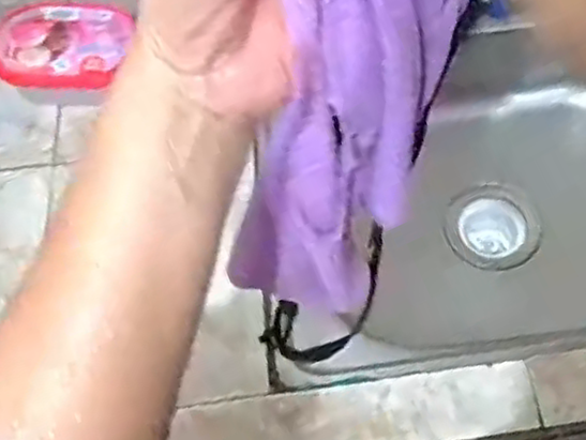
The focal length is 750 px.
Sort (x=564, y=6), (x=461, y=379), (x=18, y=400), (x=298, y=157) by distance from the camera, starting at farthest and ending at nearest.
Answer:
(x=461, y=379) > (x=298, y=157) > (x=18, y=400) > (x=564, y=6)

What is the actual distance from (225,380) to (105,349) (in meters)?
0.400

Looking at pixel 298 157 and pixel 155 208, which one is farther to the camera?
pixel 298 157

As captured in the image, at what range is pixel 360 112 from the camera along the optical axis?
302 millimetres

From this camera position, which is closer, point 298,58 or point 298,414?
point 298,58

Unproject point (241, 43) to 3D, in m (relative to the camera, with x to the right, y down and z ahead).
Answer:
(-0.019, -0.066, 0.277)

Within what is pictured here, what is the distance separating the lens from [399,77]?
30.0 centimetres

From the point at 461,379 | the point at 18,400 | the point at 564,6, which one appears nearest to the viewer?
the point at 564,6

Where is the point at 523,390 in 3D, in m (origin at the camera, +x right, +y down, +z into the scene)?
(0.183, 0.135, 0.594)

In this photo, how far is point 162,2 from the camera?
10.29 inches

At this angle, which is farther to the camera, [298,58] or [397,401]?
[397,401]

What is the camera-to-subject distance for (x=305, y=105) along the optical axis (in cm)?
29.3

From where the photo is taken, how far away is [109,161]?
0.281 meters

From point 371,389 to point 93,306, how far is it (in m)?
0.374

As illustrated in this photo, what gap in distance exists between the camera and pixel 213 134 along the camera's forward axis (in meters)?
0.281

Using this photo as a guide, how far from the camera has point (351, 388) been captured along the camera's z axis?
0.608m

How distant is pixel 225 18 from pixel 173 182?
62mm

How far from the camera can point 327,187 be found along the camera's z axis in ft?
1.072

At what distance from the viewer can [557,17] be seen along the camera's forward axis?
230mm

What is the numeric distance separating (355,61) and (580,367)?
40.2cm

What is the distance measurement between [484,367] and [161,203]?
1.326 ft

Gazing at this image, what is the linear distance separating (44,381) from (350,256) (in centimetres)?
16.0

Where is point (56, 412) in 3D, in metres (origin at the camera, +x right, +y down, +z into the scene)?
(-0.079, 0.064, 0.267)
